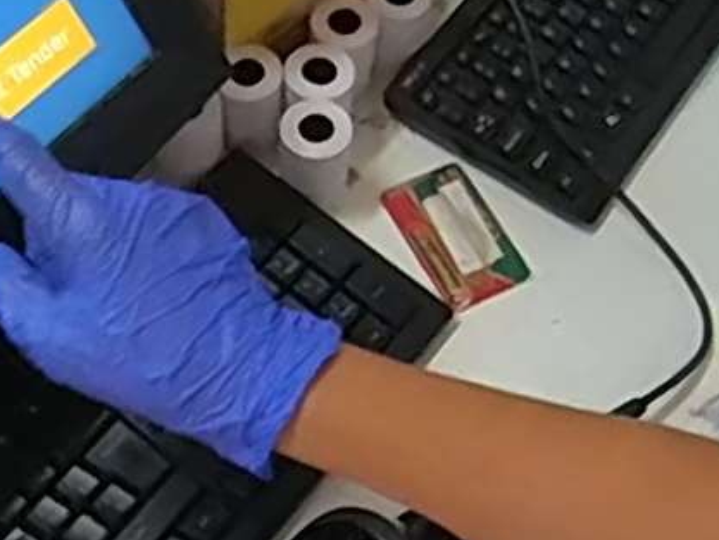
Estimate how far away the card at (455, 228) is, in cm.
62.1
